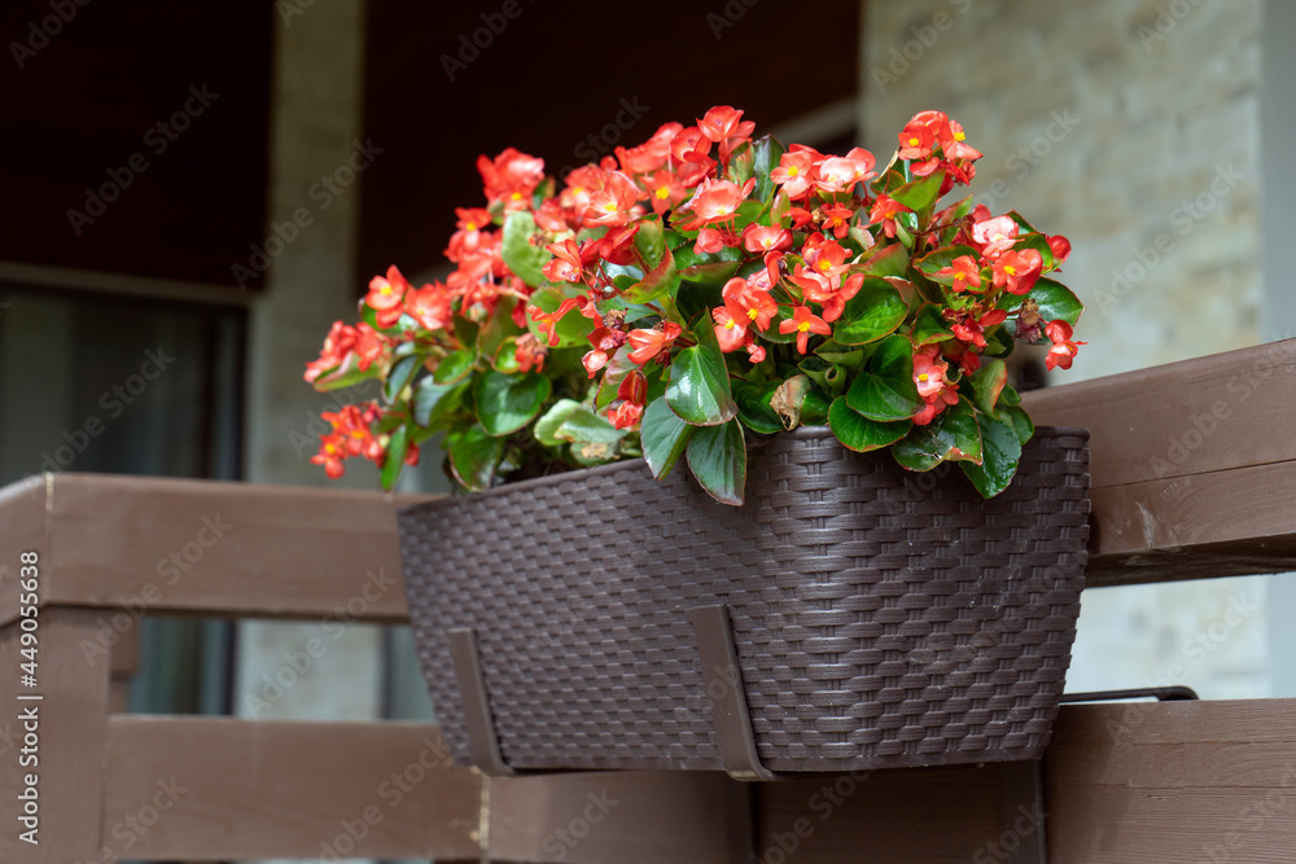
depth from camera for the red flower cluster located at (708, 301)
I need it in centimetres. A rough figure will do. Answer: 138
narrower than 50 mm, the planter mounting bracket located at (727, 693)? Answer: Yes
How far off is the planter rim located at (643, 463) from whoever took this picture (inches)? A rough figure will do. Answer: 56
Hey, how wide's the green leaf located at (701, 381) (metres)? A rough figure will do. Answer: 0.04
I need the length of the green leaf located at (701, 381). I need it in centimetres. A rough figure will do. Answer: 6
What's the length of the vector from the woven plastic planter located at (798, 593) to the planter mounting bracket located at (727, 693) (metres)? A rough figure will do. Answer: 0.09
